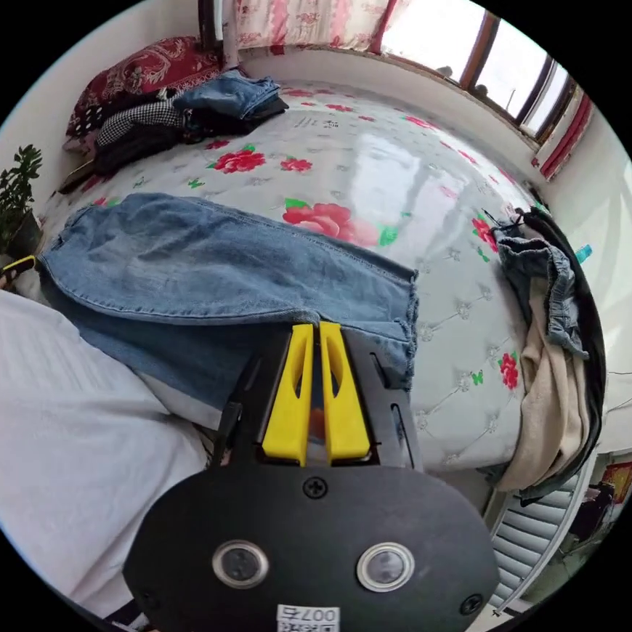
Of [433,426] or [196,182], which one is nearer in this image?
[433,426]

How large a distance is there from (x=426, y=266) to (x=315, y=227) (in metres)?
0.312

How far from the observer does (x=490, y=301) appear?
1.660 ft

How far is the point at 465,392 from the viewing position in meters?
0.392

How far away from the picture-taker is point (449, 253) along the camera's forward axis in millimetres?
542

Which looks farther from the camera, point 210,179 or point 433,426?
point 210,179

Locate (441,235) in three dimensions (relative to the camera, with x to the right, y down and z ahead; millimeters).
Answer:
(403, -265, 568)

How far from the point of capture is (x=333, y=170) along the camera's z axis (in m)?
0.625

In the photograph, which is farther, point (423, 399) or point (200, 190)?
point (200, 190)

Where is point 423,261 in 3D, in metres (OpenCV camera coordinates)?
(0.295, -0.154, 0.512)

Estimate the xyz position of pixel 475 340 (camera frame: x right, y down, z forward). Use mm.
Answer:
(425, 56, 448)

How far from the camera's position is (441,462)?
1.101ft

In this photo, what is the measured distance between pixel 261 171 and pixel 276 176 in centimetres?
6.4

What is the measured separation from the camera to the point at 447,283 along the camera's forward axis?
1.630 ft

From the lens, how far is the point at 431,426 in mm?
356

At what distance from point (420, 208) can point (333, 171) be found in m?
0.323

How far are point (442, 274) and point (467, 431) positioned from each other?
410 millimetres

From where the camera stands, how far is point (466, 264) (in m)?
0.542

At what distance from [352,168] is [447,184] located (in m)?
0.481

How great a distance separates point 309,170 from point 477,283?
65.8 centimetres

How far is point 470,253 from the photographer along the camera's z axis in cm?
56.5
